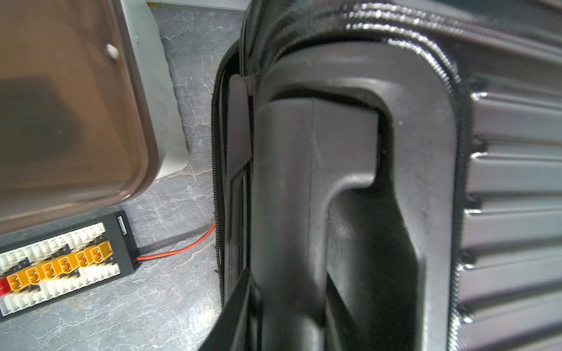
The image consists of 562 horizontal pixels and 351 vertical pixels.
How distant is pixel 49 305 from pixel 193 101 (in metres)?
0.264

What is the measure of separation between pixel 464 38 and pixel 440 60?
12mm

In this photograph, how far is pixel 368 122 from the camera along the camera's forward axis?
67 millimetres

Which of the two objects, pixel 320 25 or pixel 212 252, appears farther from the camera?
pixel 212 252

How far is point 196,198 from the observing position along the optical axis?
9.63 inches

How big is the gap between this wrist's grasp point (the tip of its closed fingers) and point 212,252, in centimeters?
18.7

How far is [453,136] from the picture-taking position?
6.9cm

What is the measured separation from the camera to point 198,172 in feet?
0.800

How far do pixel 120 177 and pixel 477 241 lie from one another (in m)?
0.170

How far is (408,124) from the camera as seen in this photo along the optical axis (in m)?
0.066

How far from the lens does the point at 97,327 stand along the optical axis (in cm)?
22.6

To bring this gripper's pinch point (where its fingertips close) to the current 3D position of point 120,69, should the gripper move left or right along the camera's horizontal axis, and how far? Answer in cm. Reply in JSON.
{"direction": "left", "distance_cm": 8.4}

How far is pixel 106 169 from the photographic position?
0.101m

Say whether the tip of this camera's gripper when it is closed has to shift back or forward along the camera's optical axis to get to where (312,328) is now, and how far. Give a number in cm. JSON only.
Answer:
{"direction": "back", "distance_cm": 2.9}

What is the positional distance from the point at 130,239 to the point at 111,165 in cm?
16.6

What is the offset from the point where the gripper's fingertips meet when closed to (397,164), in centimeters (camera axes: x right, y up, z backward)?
(4.0, 5.3, 2.7)

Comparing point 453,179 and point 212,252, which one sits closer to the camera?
point 453,179

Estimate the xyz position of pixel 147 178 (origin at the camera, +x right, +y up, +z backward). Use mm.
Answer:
(-76, -4, -109)

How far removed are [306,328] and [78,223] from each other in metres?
0.263

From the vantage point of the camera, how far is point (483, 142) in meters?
0.076

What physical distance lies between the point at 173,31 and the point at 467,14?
0.901 feet

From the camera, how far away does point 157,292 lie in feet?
0.784

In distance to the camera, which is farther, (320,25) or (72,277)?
(72,277)

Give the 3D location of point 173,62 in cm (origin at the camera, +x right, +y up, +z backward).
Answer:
(-13.0, 12.1, -23.3)

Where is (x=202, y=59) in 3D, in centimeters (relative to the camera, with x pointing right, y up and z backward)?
(-9.8, 12.8, -24.0)
